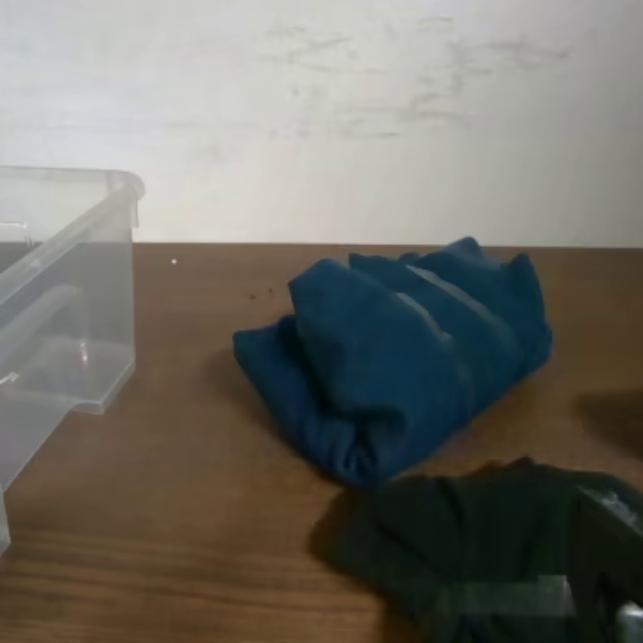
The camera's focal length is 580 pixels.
To be in line with the blue garment at (415,331), the fingertips should slide 92 millimeters right.
The blue garment at (415,331) has a depth from the camera of 305 millimeters.
